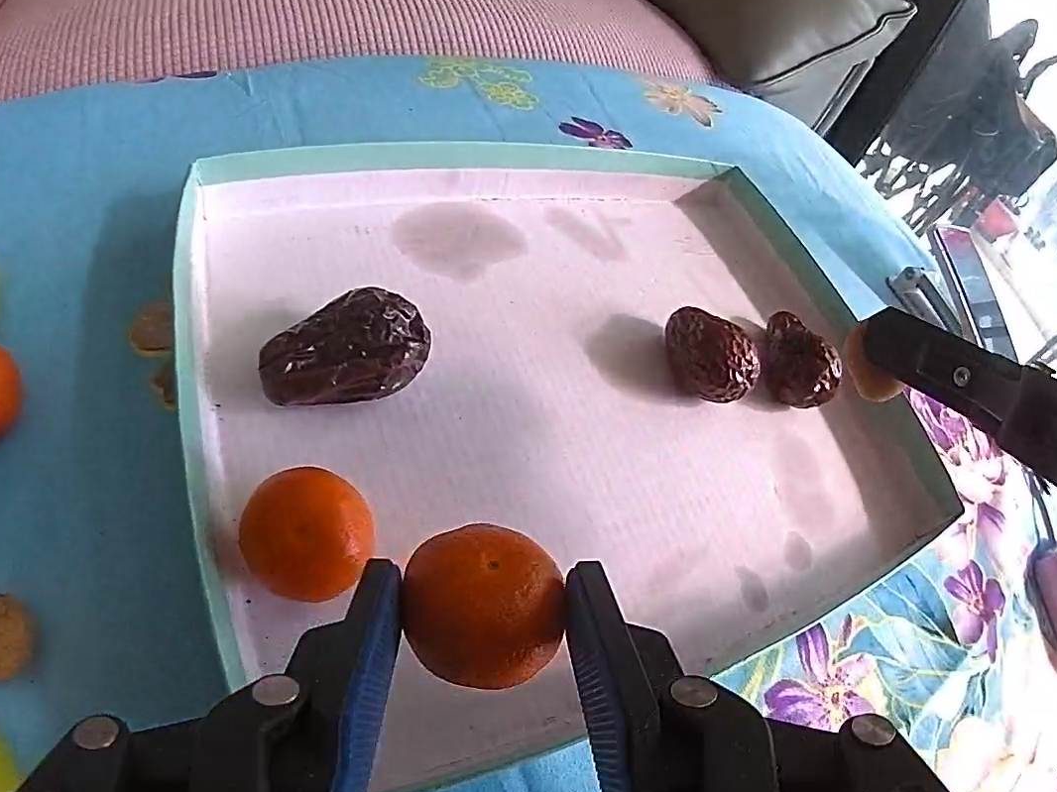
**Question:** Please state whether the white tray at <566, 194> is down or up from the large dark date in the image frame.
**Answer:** up

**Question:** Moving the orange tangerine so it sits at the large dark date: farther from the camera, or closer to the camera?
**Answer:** farther

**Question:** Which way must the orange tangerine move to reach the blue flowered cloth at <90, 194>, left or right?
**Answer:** left

